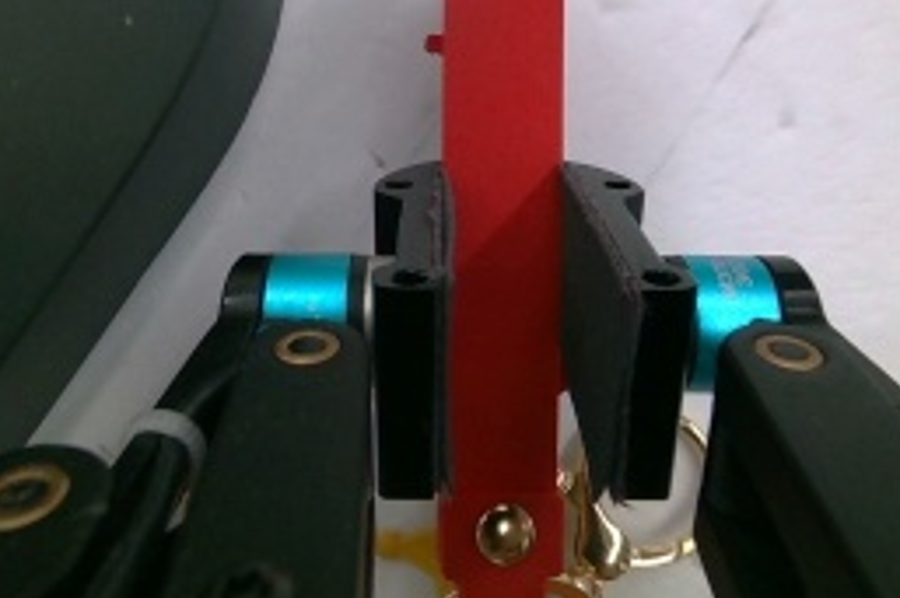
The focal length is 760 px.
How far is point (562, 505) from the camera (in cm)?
8.5
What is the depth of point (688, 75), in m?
0.133
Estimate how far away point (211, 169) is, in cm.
12.7
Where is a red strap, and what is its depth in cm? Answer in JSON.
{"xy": [502, 33], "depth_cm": 8.5}
